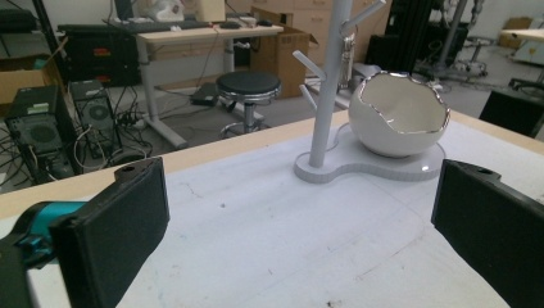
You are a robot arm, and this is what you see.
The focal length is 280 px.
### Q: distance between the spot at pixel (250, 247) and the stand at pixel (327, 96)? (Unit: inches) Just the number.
7.4

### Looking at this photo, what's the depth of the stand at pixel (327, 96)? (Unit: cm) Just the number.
32.6

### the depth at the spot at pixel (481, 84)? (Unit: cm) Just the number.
309.6

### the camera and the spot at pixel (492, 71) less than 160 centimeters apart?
no

